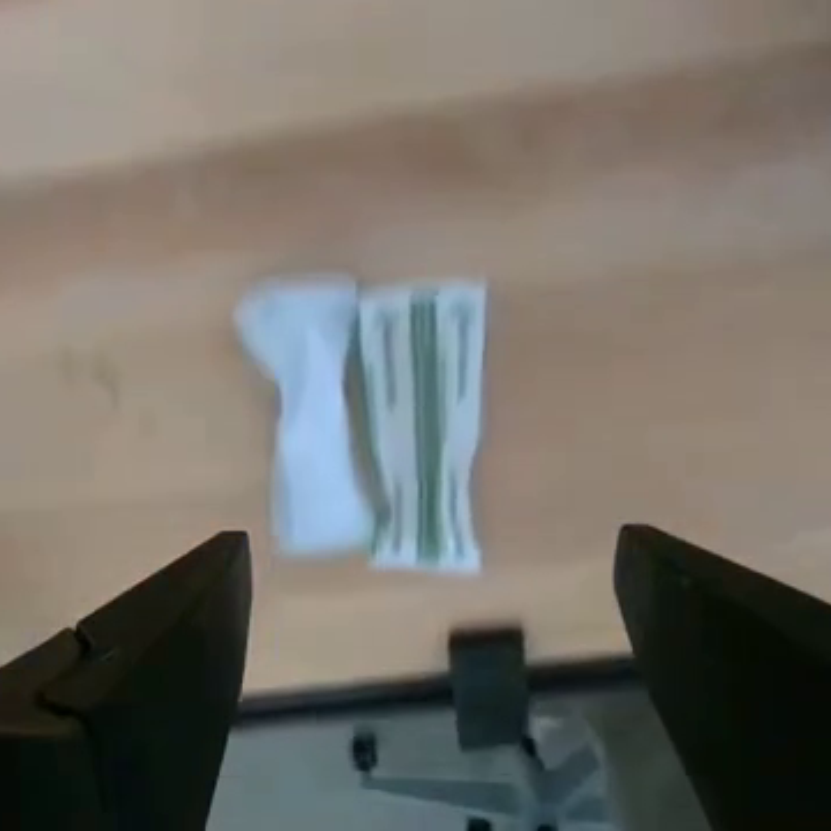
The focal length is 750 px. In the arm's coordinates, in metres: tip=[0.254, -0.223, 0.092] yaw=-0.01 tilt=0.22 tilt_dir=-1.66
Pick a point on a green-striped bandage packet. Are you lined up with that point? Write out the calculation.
Green-striped bandage packet: pixel (423, 322)
Going straight down, the gripper lands at: (407, 299)
Gap right in the picture ≈ 0.004 m
Gap up in the picture ≈ -0.006 m
Picture right, in the arm's axes = (cos(yaw), sin(yaw)) = (cos(-0.01), sin(-0.01)) = (1.000, -0.010)
Picture up, in the arm's axes = (-sin(yaw), cos(yaw)) = (0.010, 1.000)
Move = gap right × picture right + gap up × picture up = 0.004 × (1.000, -0.010) + (-0.006) × (0.010, 1.000) = (0.004, -0.006) m
New position = tip + move = (0.254, -0.223) + (0.004, -0.006) = (0.258, -0.229) m
Distance to move = √(0.004² + (-0.006)²) = 0.007 m
Lined up (within 0.02 m)? 0.007 < 0.02, so yes
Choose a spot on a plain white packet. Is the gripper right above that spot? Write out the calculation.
Plain white packet: pixel (298, 312)
Going straight down, the gripper lands at: (407, 299)
Gap right in the picture ≈ -0.027 m
Gap up in the picture ≈ -0.002 m
Picture right, in the arm's axes = (cos(yaw), sin(yaw)) = (cos(-0.01), sin(-0.01)) = (1.000, -0.010)
Picture up, in the arm's axes = (-sin(yaw), cos(yaw)) = (0.010, 1.000)
Move = gap right × picture right + gap up × picture up = -0.027 × (1.000, -0.010) + (-0.002) × (0.010, 1.000) = (-0.027, -0.002) m
New position = tip + move = (0.254, -0.223) + (-0.027, -0.002) = (0.227, -0.225) m
Distance to move = √((-0.027)² + (-0.002)²) = 0.027 m
Lined up (within 0.02 m)? 0.027 ≥ 0.02, so no
